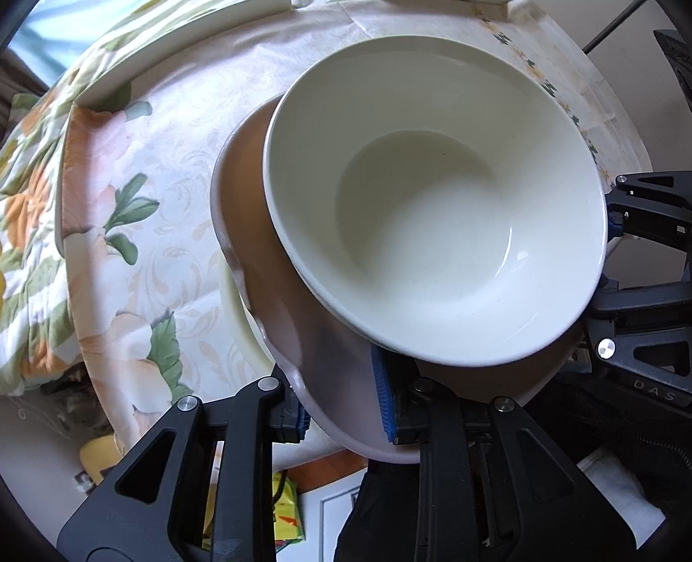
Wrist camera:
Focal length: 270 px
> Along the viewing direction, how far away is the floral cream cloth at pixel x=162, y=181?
roughly 15.4 centimeters
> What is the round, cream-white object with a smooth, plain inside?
It is an empty bowl.
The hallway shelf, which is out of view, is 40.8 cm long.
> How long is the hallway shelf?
The hallway shelf is 40.8 cm long.
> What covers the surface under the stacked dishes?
A pale cloth printed with flowers and green leaves covers it.
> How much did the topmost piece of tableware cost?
Can't tell from the photo.
